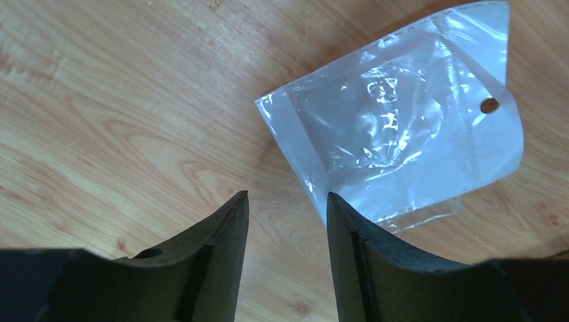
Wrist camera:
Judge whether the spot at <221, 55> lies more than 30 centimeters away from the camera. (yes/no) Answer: No.
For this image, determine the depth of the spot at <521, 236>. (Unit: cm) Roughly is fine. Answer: 17 centimeters.
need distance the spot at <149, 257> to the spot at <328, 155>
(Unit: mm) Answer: 101 millimeters.
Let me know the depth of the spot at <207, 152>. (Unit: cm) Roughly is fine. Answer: 16 centimeters.
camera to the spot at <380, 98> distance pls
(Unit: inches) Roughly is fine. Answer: 5 inches.
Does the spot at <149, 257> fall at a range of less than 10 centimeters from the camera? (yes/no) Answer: Yes.
